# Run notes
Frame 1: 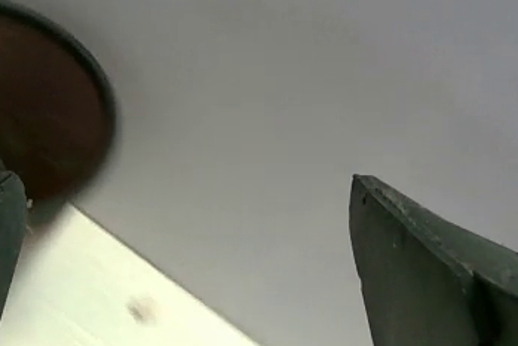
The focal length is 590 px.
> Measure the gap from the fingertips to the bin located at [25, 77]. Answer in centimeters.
Something like 33.0 centimetres.
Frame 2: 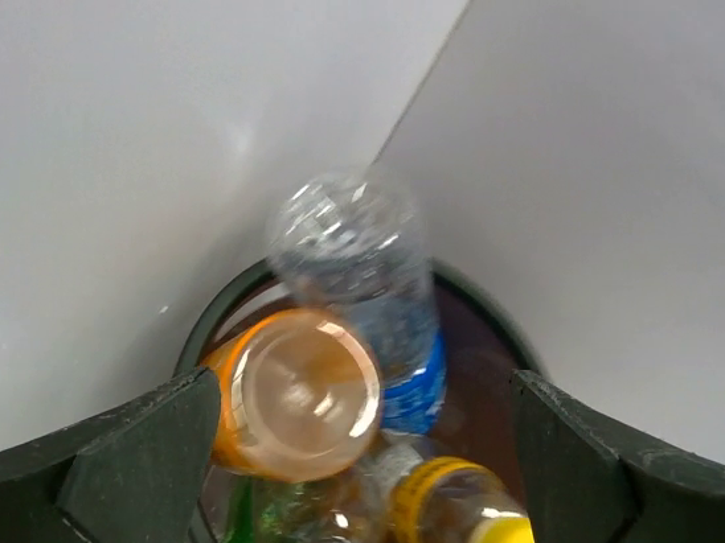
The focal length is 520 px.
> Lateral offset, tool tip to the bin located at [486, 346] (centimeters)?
For the bin located at [486, 346]: 6.3 centimetres to the right.
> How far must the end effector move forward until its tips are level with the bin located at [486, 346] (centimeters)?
Estimated 8.8 centimetres.
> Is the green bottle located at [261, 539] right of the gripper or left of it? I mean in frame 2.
I'm going with left.
